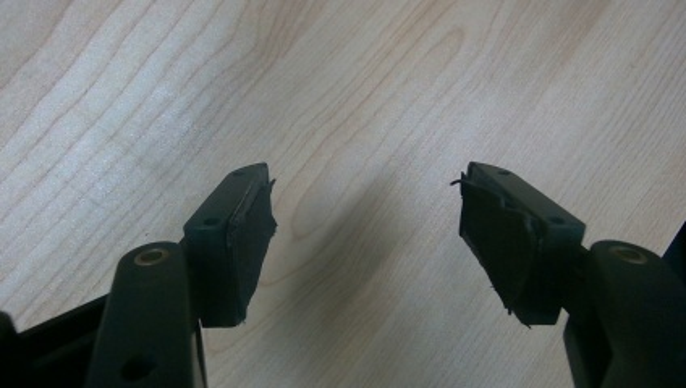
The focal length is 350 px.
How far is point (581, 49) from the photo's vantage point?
14.7 centimetres

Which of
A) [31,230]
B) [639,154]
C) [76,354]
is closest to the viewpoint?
[76,354]

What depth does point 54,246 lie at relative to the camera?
0.123m

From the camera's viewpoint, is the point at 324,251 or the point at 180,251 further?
the point at 324,251

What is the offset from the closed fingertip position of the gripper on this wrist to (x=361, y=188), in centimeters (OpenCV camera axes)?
(-0.3, -0.4, 2.3)

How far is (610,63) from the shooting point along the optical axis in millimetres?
148

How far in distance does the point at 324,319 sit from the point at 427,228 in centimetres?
5.3

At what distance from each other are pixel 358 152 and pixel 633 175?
0.119m

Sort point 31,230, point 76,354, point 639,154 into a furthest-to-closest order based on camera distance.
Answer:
point 639,154, point 31,230, point 76,354

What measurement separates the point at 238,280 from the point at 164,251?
0.054ft

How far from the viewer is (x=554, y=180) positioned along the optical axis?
5.67 inches

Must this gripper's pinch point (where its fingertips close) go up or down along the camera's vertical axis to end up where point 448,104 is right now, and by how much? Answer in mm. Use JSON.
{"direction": "up", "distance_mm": 38}

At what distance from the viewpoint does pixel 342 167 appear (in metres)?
0.134

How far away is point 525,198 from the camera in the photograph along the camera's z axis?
0.081 m

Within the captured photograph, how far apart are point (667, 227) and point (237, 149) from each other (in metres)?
0.182

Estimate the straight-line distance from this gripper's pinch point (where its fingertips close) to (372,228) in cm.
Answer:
2.6

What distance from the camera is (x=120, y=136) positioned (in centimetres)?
12.6

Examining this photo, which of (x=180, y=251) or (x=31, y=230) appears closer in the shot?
(x=180, y=251)

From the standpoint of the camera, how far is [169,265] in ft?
0.225

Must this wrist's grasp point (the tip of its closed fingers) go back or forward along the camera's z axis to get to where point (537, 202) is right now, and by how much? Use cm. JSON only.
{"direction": "back", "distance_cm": 3.2}

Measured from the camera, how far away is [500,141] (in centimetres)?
14.2

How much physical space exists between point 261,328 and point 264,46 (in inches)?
4.17

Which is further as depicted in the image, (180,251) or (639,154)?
(639,154)

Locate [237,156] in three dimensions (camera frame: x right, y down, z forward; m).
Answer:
(-0.039, -0.014, 0.130)

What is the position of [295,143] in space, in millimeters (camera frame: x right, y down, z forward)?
(-18, -19, 133)

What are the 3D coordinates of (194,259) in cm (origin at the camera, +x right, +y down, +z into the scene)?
(-3.1, 1.4, 7.4)
